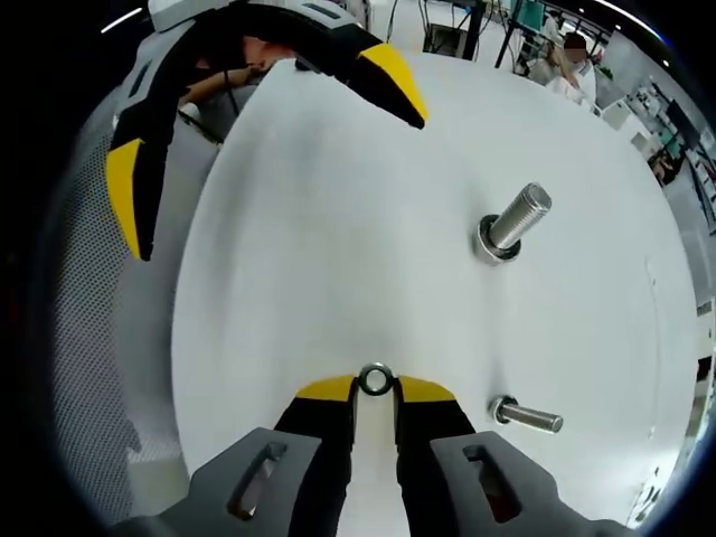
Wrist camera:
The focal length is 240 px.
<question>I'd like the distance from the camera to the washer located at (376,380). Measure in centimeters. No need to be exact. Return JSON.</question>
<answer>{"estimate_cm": 13}</answer>
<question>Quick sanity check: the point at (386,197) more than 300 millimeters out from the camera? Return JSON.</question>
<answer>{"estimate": false}</answer>
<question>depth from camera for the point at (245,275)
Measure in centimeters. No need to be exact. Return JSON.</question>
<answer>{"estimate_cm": 15}</answer>
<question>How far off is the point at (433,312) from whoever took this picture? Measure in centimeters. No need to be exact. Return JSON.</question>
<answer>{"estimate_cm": 14}</answer>
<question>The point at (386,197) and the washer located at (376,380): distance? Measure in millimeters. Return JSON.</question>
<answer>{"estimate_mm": 128}</answer>
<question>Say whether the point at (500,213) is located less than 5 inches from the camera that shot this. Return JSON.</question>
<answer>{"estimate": false}</answer>
